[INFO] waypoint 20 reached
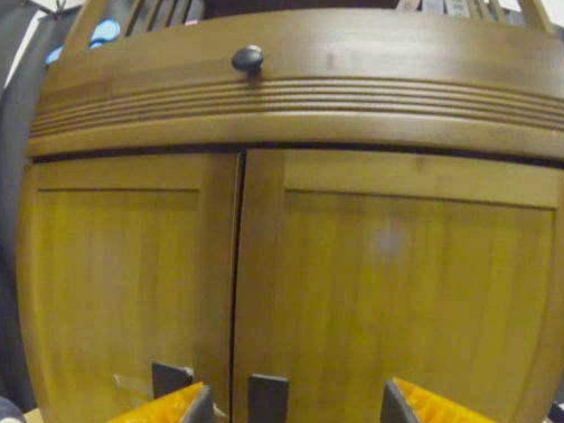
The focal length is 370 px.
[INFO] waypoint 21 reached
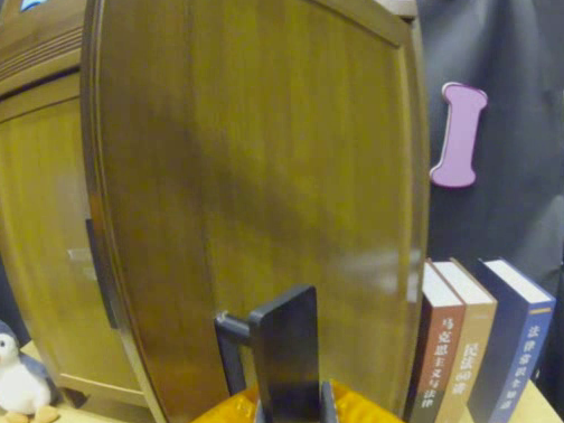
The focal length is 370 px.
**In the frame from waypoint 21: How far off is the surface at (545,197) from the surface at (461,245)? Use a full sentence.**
The distance of the surface at (461,245) from the surface at (545,197) is about 0.348 m.

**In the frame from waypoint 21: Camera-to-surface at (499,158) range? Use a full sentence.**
The z-distance from the camera to the surface at (499,158) is 0.929 m.

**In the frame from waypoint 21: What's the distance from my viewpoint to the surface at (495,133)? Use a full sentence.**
Relative to the camera, the surface at (495,133) sits at a depth of 0.917 m.

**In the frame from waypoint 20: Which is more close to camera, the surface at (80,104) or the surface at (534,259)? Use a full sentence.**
When the surface at (80,104) and the surface at (534,259) are compared by distance to the camera, the closer is the surface at (534,259).

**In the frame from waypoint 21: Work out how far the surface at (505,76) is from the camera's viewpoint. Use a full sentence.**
Measured from the camera, the surface at (505,76) is 0.877 m away.

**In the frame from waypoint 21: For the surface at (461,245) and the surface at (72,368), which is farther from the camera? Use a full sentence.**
Comparing the surface at (461,245) with the surface at (72,368), the object at greater depth is the surface at (461,245).

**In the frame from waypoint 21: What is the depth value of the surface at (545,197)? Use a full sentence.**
The surface at (545,197) is at a depth of 0.920 m.

